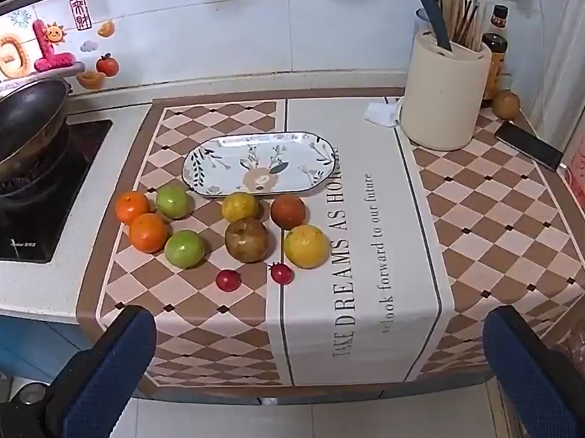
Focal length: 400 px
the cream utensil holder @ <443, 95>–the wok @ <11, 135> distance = 94.5 centimetres
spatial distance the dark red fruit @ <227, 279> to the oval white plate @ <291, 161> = 27.0 centimetres
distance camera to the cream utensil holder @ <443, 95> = 67.1 centimetres
